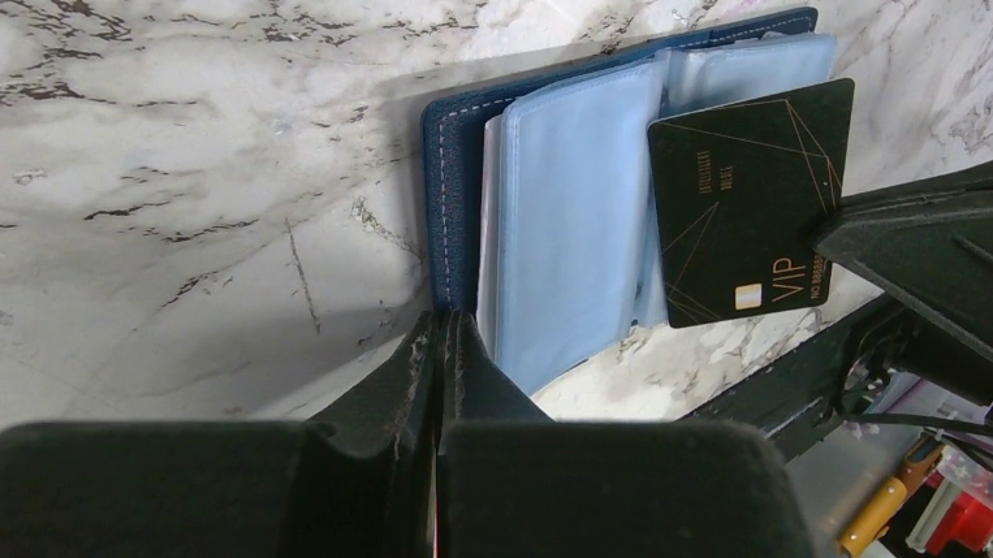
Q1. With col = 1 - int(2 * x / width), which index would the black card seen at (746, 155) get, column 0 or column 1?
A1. column 0

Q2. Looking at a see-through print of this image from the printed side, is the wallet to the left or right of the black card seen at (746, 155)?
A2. left

